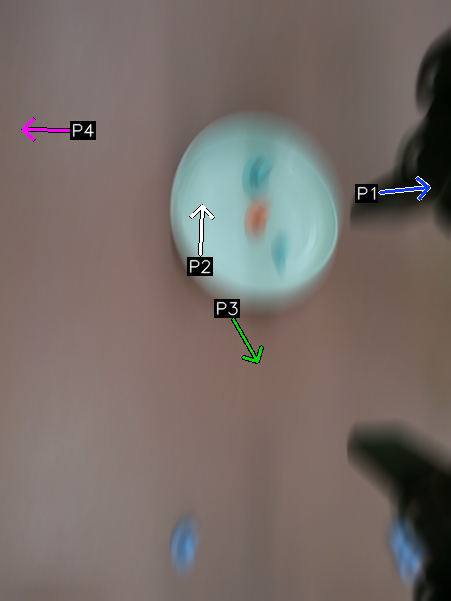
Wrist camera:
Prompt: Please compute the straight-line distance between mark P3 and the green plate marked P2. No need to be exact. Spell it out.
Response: eighteen centimetres

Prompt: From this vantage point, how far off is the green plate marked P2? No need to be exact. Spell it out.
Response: forty centimetres

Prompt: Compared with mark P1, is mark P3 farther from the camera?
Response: yes

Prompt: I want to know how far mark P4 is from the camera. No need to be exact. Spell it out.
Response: thirty-five centimetres

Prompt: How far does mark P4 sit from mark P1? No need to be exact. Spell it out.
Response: thirty-nine centimetres

